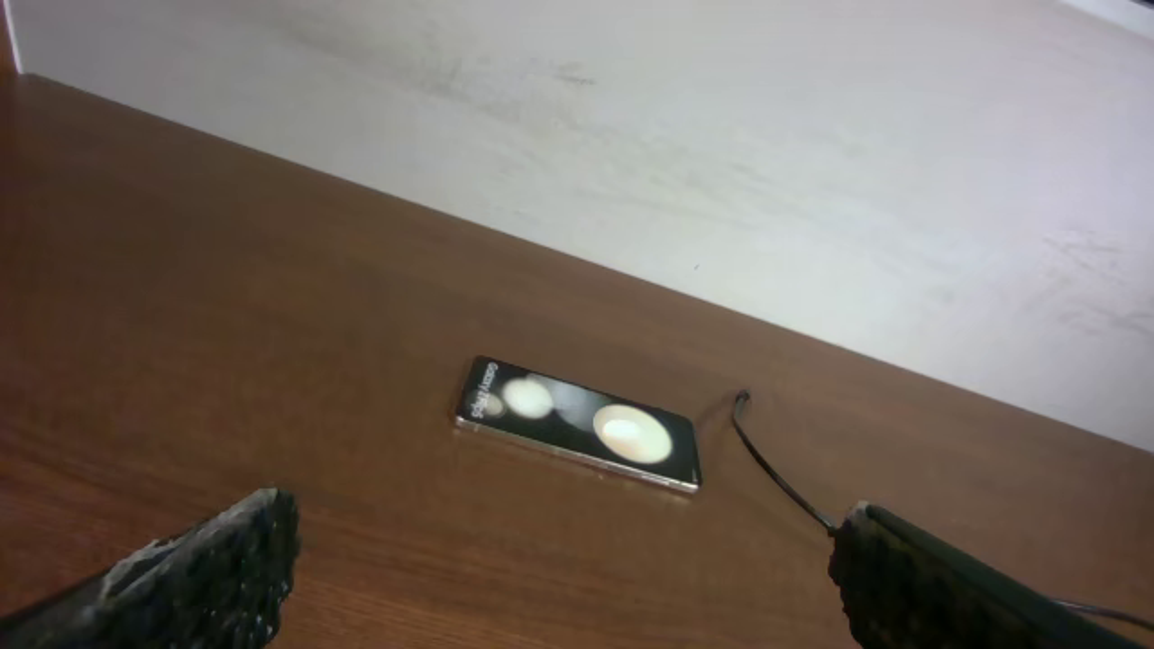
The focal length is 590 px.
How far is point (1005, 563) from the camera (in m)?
0.423
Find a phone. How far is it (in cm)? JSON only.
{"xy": [615, 433], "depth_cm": 39.3}
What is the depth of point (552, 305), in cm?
52.9
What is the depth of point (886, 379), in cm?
63.6
